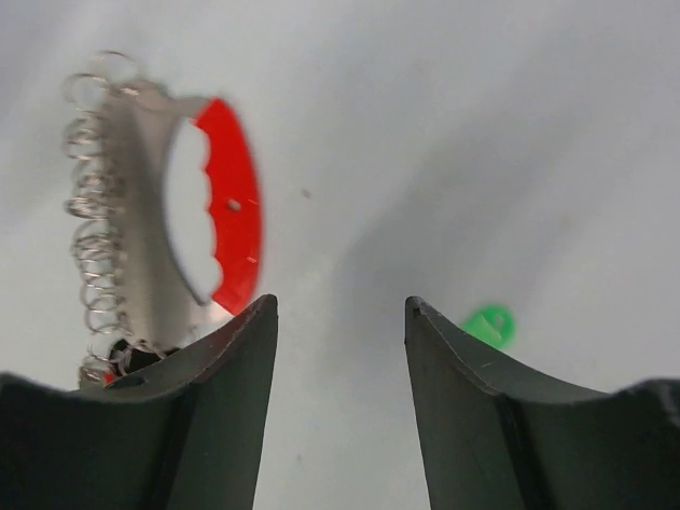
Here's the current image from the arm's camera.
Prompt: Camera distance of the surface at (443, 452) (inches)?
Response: 3.6

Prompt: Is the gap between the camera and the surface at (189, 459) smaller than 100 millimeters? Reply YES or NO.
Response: YES

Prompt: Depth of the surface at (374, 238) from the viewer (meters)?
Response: 0.223

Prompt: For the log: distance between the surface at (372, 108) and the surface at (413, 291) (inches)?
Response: 3.9

